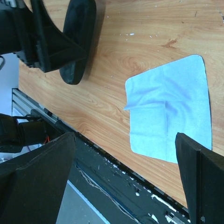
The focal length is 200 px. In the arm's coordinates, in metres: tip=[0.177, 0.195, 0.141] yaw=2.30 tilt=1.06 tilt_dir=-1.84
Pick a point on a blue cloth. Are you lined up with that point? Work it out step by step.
Blue cloth: at (170, 109)
Where the gripper would land if it went straight down: (201, 123)
Offset right in the picture ≈ -0.044 m
Offset up in the picture ≈ 0.015 m
Picture right, in the arm's axes = (cos(yaw), sin(yaw)) = (cos(2.30), sin(2.30)) = (-0.666, 0.746)
Picture up, in the arm's axes = (-sin(yaw), cos(yaw)) = (-0.746, -0.666)
Move = offset right × picture right + offset up × picture up = -0.044 × (-0.666, 0.746) + 0.015 × (-0.746, -0.666) = (0.018, -0.043) m
New position = tip + move = (0.177, 0.195) + (0.018, -0.043) = (0.195, 0.152) m
Distance to move = √(0.018² + (-0.043)²) = 0.047 m
Lined up (within 0.02 m)? 0.047 ≥ 0.02, so no
